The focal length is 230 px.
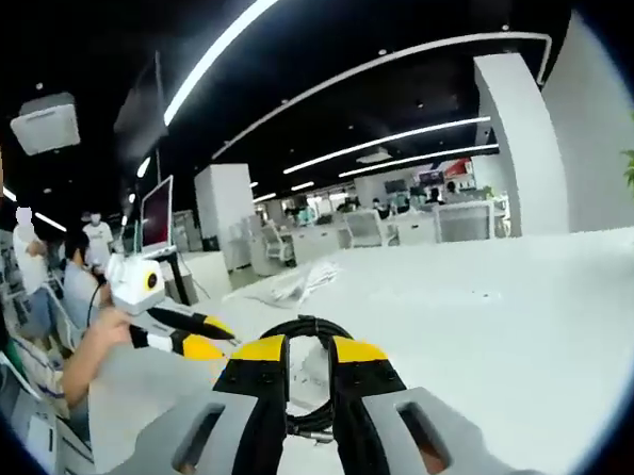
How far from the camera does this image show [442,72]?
84.82 inches

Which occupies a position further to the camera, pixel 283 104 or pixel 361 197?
pixel 361 197

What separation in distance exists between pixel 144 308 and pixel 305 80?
3116mm

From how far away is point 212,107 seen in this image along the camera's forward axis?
8.666ft

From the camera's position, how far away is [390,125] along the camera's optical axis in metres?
3.85

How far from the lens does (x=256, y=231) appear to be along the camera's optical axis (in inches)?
156.40

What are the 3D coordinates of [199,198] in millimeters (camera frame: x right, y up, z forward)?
(-2660, 898, 4600)

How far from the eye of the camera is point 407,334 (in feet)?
1.00

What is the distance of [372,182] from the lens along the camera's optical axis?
4.98m

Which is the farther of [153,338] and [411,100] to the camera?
[411,100]

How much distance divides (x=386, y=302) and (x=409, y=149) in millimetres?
5211

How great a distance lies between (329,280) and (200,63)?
2.22 m

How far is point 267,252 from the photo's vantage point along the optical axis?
3617 millimetres

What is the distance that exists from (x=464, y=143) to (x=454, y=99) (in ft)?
5.90

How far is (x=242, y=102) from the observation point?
107.68 inches

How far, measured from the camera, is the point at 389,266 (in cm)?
69.1

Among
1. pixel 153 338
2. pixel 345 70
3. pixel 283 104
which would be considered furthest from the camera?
pixel 283 104

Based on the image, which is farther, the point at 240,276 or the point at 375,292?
the point at 240,276

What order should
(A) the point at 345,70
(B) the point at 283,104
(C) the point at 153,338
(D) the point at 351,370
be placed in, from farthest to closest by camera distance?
(B) the point at 283,104, (A) the point at 345,70, (C) the point at 153,338, (D) the point at 351,370

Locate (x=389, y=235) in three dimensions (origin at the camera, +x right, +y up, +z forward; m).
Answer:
(0.810, 0.020, 2.436)

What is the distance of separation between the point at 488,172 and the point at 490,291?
5348 millimetres

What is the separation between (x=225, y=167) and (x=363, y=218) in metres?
3.50

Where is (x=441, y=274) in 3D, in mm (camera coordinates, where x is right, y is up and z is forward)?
(328, -95, 524)
